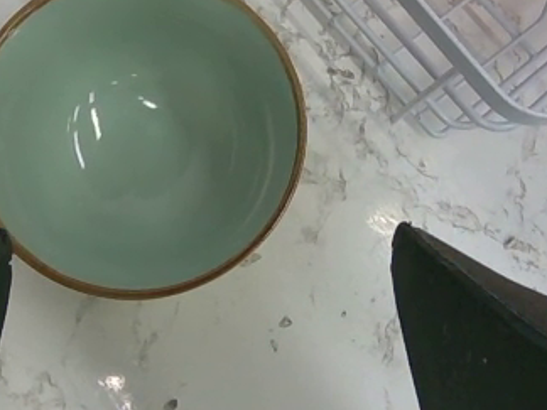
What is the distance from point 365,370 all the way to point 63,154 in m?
0.165

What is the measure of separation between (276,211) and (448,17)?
0.555 feet

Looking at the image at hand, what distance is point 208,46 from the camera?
0.825 ft

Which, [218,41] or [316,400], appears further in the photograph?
[316,400]

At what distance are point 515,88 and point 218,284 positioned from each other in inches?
6.82

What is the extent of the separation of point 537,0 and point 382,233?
147 mm

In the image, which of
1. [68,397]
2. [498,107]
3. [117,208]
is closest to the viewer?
[498,107]

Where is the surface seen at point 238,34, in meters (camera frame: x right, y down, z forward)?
(-0.013, -0.064, 0.244)

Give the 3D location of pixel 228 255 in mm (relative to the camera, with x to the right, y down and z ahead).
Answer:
(-16, 17, 226)

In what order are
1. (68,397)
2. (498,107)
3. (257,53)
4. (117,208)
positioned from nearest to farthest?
(498,107) → (257,53) → (117,208) → (68,397)

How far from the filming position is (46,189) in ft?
0.795

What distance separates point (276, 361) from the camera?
0.305 meters

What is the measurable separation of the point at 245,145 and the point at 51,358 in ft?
0.438

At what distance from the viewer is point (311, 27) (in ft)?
1.078

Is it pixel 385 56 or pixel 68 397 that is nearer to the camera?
pixel 68 397

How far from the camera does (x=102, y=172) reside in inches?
10.58

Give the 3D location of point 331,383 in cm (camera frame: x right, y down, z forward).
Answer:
(2.5, 8.0, 30.7)

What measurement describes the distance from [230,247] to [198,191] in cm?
4.3

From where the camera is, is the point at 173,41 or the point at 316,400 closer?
the point at 173,41

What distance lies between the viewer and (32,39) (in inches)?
9.19

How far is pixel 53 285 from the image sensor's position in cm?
29.7

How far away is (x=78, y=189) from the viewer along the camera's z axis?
258 mm

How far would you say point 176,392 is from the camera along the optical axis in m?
0.298
